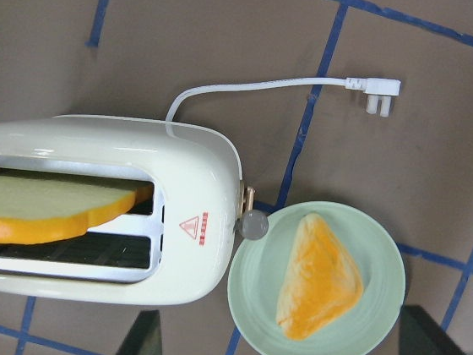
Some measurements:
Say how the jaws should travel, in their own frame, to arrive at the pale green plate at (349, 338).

right: 10.5cm / down: 16.2cm / forward: 28.5cm

